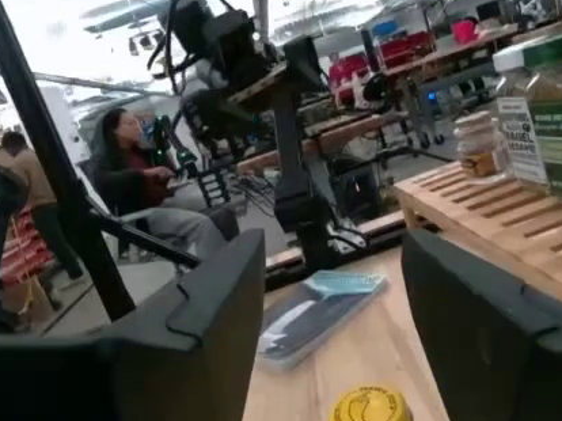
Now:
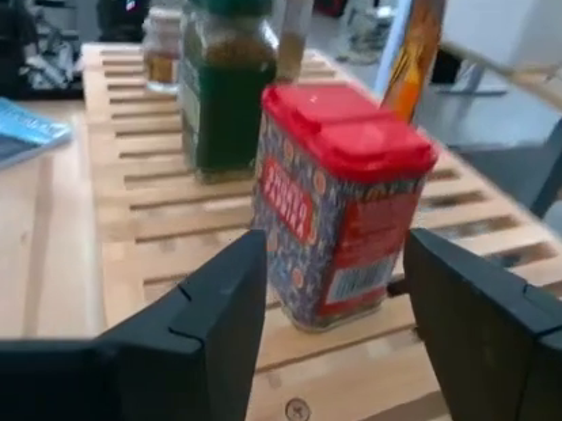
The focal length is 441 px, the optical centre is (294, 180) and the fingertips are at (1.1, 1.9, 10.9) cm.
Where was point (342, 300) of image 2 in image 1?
out of view
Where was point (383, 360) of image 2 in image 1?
out of view
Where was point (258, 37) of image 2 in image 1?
out of view
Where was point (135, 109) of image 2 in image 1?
[480, 199]
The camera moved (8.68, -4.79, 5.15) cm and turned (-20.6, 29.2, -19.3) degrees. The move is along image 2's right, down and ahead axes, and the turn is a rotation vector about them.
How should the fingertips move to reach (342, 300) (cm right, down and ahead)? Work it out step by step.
Same point in image 1: out of view, so can't triangulate
Depth ≈ 17.4 cm
Right of the camera = (x − centre x) × depth ÷ focal length = (342 − 294) × 17.4 ÷ 441 = 1.9 cm
Down from the camera = (y − centre y) × depth ÷ focal length = (300 − 180) × 17.4 ÷ 441 = 4.7 cm
Offset = (right, down, depth) − fingertips = (1.9, 4.7, 17.4) − (1.1, 1.9, 10.9) = (0.8, 2.8, 6.5) cm
Between the fingers? no
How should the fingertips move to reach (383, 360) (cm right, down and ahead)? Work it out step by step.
Same point in image 1: out of view, so can't triangulate
Depth ≈ 17.3 cm
Right of the camera = (x − centre x) × depth ÷ focal length = (383 − 294) × 17.3 ÷ 441 = 3.5 cm
Down from the camera = (y − centre y) × depth ÷ focal length = (360 − 180) × 17.3 ÷ 441 = 7.1 cm
Offset = (right, down, depth) − fingertips = (3.5, 7.1, 17.3) − (1.1, 1.9, 10.9) = (2.4, 5.2, 6.4) cm
Between the fingers? no
